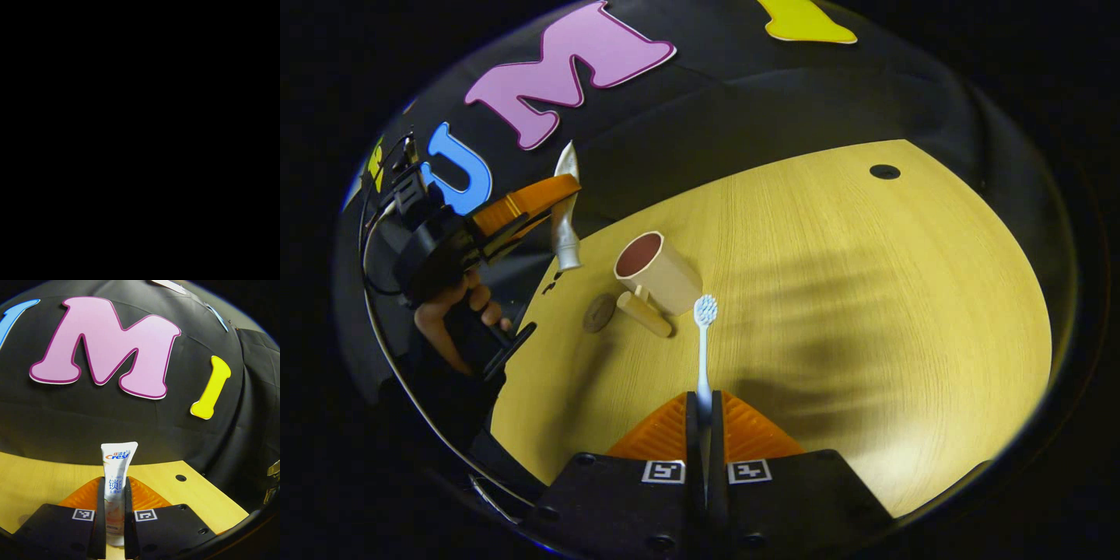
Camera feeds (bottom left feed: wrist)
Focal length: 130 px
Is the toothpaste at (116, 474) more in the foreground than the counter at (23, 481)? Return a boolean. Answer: true
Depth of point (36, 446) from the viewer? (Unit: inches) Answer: 11.0in
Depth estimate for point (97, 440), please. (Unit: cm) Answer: 35.4cm
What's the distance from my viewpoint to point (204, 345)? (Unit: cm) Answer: 34.0cm
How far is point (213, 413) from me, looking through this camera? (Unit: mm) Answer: 504mm
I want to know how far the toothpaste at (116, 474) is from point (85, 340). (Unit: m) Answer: 0.307m
